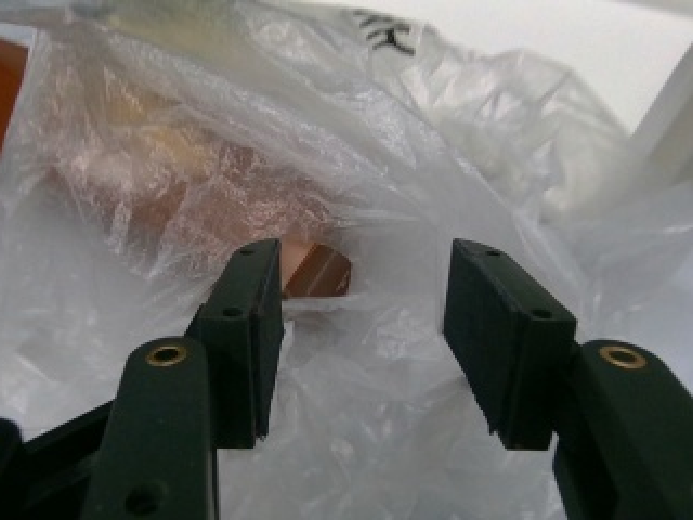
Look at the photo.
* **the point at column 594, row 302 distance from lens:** 0.166 m
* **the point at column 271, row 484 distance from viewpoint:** 0.128 m
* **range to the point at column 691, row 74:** 0.118 m
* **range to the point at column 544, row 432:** 0.077 m
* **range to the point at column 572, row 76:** 0.228 m
